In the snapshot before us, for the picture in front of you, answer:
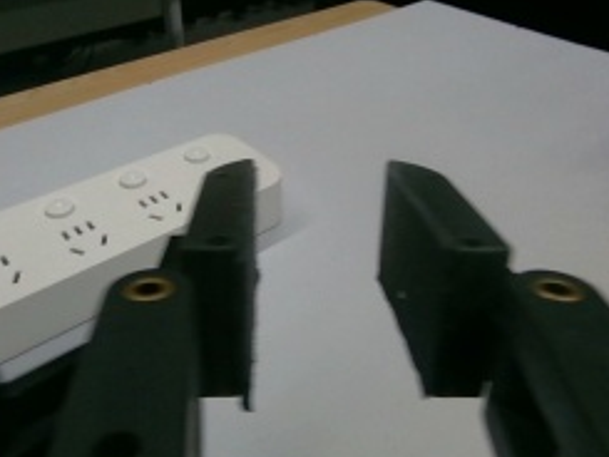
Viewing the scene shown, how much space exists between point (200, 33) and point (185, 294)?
2.363m

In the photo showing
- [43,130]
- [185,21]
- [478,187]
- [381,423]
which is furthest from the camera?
[185,21]

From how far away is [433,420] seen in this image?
0.738 feet

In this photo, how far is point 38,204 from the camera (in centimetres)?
27.5

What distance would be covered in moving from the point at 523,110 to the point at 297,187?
0.226m

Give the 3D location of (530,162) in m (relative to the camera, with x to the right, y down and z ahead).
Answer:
(0.161, -0.047, 0.393)

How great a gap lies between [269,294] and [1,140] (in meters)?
0.249

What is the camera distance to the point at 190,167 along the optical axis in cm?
30.9

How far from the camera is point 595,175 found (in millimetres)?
382

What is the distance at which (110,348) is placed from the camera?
0.064 meters

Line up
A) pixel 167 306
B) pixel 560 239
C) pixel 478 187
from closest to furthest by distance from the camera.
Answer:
pixel 167 306
pixel 560 239
pixel 478 187

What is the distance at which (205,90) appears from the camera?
461 mm

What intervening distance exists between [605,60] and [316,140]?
345 mm

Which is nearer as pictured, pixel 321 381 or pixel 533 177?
pixel 321 381

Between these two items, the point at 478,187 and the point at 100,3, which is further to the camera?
the point at 100,3

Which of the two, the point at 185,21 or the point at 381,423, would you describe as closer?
the point at 381,423

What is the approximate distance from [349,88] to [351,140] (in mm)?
92

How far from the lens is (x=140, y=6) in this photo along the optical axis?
1744mm

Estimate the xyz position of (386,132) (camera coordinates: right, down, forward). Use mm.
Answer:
(63, -74, 419)

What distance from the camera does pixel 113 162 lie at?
0.365m

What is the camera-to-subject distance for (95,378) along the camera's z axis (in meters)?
0.059

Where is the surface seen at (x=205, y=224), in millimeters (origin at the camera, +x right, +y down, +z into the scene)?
(-17, -1, 89)

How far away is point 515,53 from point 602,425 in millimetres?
577
